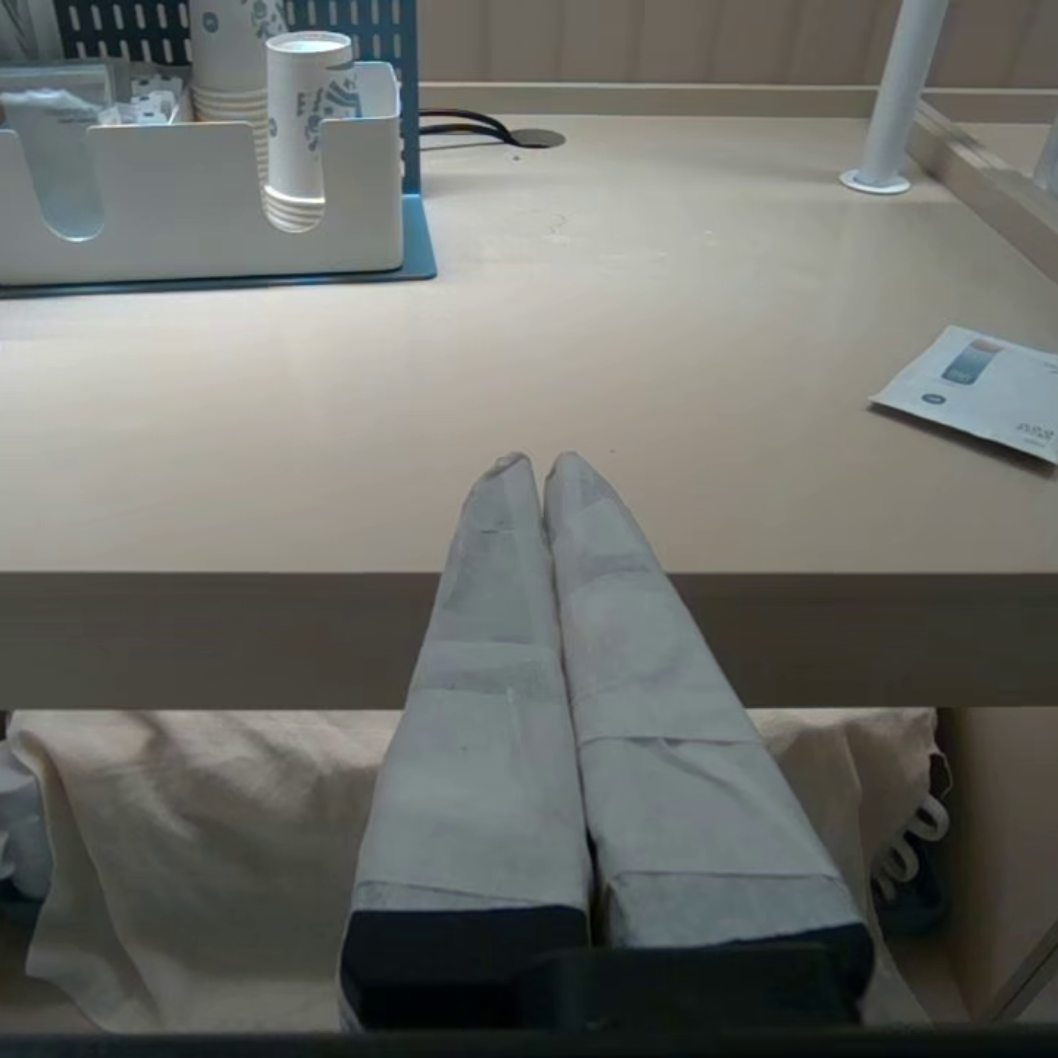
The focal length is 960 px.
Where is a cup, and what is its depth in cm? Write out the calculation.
Location: (310, 56)
Edge pixels: (269, 116), (358, 114)
Size in the image = √((358 − 269)² + (116 − 114)²) = 89 px
Physical size ≈ 5.5 cm
Distance = focal length × physical size ÷ size in the image = 960 × 5.5 ÷ 89 = 59.3 cm
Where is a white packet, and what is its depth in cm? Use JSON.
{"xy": [989, 387], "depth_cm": 53.5}
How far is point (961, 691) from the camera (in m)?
0.48
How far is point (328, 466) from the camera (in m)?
0.48
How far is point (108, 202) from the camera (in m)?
0.60
